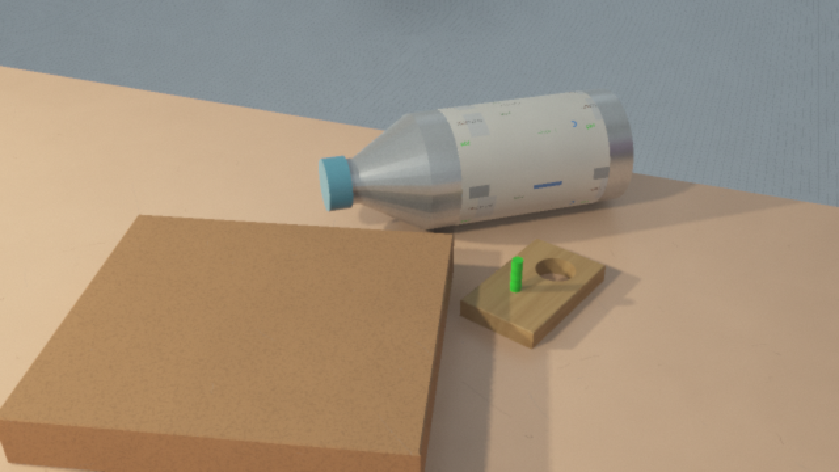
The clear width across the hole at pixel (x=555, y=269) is 21 millimeters.
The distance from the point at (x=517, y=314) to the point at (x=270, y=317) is 120 millimeters.
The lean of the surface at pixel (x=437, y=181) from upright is 18 degrees.
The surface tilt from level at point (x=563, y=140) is 51 degrees.
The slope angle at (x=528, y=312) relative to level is 0 degrees.
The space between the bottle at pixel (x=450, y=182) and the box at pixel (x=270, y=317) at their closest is 17 millimeters.
